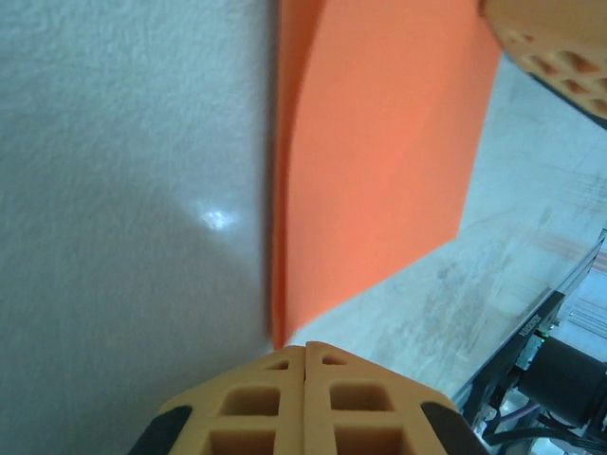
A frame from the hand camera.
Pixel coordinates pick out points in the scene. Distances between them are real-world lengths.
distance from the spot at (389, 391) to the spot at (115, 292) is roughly 52 millimeters
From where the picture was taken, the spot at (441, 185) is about 111 millimeters away.
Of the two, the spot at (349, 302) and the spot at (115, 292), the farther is the spot at (349, 302).
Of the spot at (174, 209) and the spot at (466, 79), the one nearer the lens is the spot at (174, 209).
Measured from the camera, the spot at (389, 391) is 67 millimeters away.
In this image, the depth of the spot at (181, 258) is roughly 69 millimeters.
